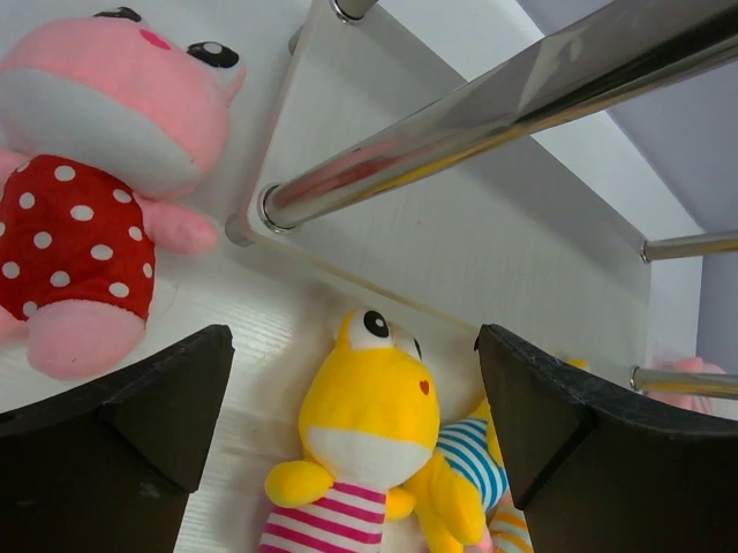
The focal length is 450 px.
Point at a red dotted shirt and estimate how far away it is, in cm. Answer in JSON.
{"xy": [75, 242], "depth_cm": 19.8}
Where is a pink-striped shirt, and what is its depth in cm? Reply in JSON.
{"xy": [344, 521], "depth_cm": 27.6}
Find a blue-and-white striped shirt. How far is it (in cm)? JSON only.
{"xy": [462, 440], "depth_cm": 36.1}
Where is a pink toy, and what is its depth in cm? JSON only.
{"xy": [113, 114], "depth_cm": 19.3}
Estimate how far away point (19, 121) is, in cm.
19.6
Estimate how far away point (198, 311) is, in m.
0.30
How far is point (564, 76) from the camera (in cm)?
11.5
